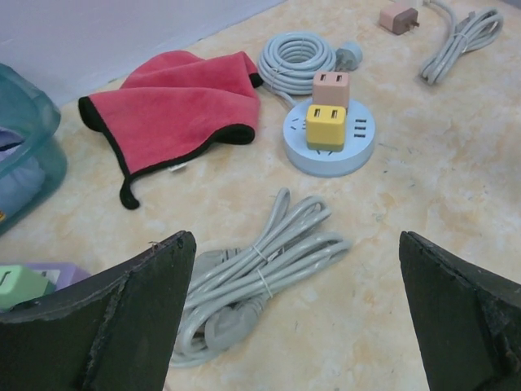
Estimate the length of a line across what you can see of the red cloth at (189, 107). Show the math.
Actual size ≈ 21.7 cm
Opposite edges: (113, 150), (256, 70)
Size in pixels = √((256 - 113)² + (150 - 70)²) = 164 px
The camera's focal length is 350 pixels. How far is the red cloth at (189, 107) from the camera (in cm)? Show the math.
Distance = focal length · actual size / size in pixels = 350 · 21.7 / 164 = 46.3 cm
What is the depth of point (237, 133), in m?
0.436
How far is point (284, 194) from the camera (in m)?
0.362
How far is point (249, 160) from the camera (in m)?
0.432
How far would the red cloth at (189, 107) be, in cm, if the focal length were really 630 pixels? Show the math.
Distance = focal length · actual size / size in pixels = 630 · 21.7 / 164 = 83.4 cm
